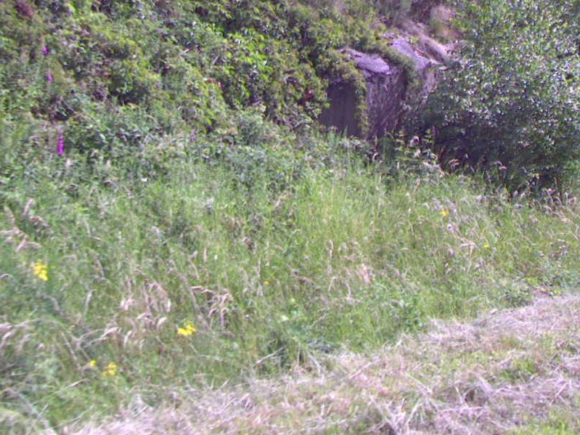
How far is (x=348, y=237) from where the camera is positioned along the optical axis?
7440 millimetres

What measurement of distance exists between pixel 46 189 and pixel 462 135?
7.10 meters

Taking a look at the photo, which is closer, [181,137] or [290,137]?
[181,137]

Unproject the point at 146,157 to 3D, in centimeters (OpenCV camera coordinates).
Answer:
(-145, -59, 721)

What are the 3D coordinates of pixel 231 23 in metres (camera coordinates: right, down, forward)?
(-0.84, -2.63, 9.95)

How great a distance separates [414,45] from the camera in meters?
11.4

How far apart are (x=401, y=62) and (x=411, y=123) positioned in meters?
0.91

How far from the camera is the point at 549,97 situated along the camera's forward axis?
1044 cm

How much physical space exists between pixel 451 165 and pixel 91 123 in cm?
541

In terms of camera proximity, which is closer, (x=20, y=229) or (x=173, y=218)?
(x=20, y=229)

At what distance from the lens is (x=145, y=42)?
8.48 meters

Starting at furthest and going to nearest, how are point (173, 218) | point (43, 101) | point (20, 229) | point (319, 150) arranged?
point (319, 150)
point (43, 101)
point (173, 218)
point (20, 229)

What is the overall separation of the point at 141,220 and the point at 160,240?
0.28 metres

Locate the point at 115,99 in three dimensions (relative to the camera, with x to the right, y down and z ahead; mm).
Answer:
(-1892, -1230, 7672)

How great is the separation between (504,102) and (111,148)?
19.5ft

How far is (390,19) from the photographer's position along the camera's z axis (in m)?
11.8

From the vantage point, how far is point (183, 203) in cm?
660

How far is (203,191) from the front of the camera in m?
6.39

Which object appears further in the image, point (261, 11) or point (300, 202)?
point (261, 11)

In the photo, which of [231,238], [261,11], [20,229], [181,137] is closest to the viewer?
[20,229]

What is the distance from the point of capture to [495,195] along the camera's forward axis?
9782 millimetres

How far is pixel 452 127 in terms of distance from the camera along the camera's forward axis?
10389 mm

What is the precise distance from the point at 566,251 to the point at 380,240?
2.75 m
